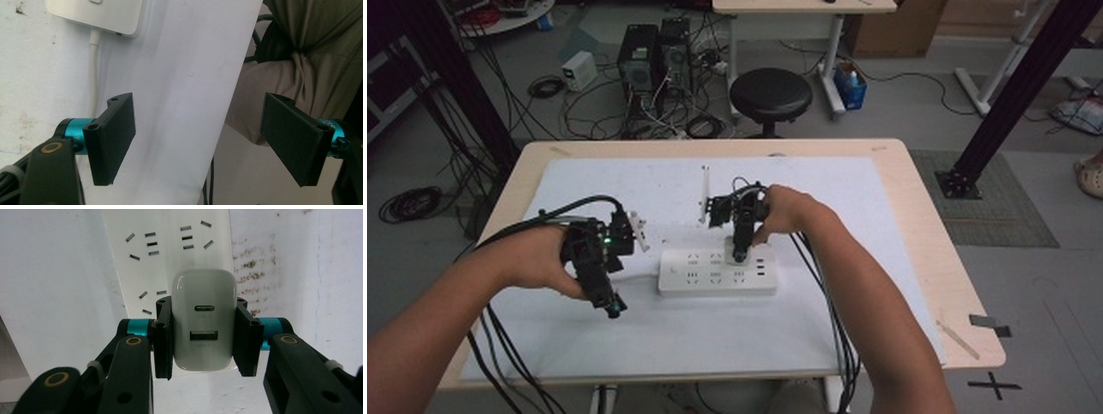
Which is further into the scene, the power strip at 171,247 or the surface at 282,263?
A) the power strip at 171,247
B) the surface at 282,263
B
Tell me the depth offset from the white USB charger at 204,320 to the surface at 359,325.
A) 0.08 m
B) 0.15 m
A
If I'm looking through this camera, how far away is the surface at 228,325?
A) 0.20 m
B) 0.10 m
B
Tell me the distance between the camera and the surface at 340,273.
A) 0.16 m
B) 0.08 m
A
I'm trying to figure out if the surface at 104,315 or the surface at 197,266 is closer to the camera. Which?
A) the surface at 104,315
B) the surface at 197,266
B
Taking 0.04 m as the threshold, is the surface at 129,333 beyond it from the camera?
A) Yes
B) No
A
